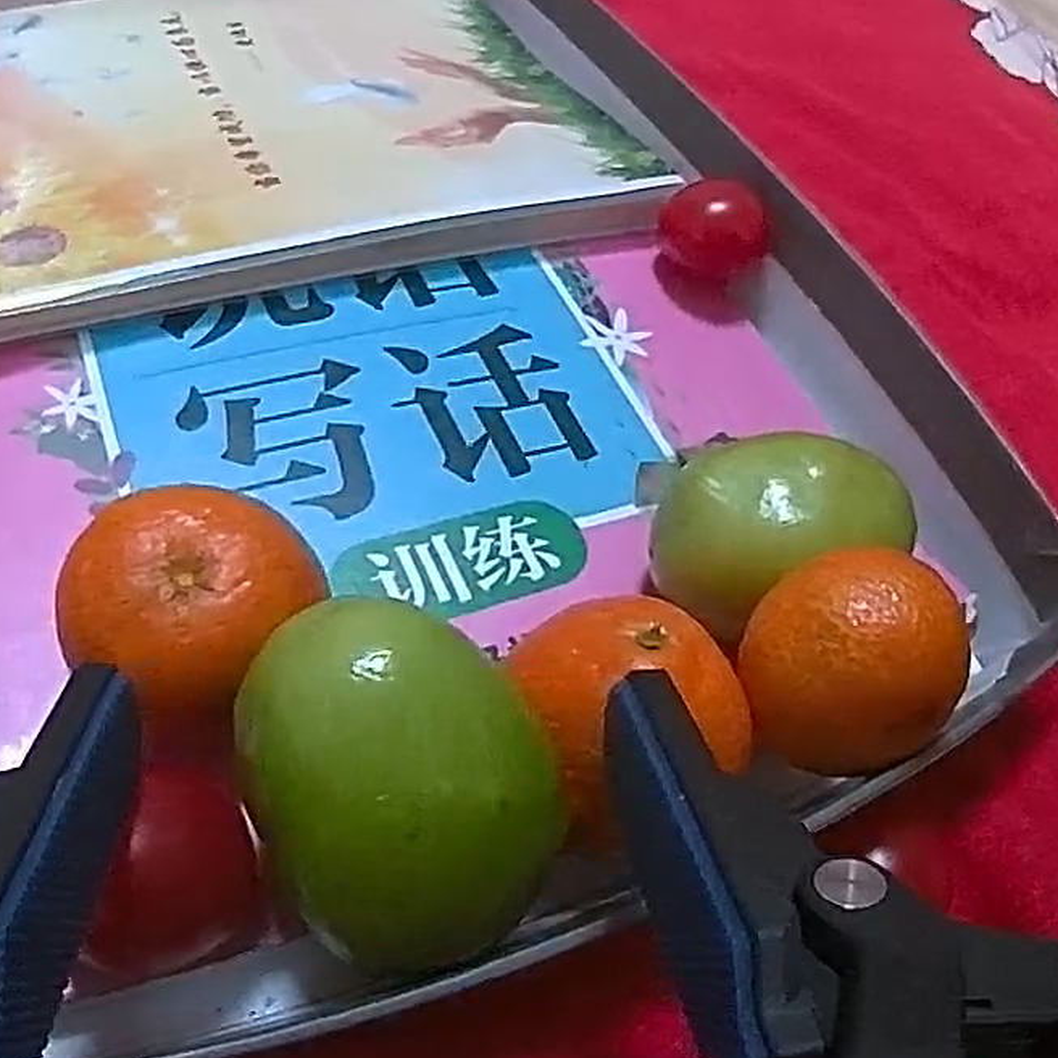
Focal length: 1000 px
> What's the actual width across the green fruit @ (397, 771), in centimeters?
3.5 cm.
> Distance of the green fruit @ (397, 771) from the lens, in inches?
4.2 in.
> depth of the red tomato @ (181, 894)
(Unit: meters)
0.118 m.
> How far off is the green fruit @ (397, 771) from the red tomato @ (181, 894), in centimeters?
3.7 cm.
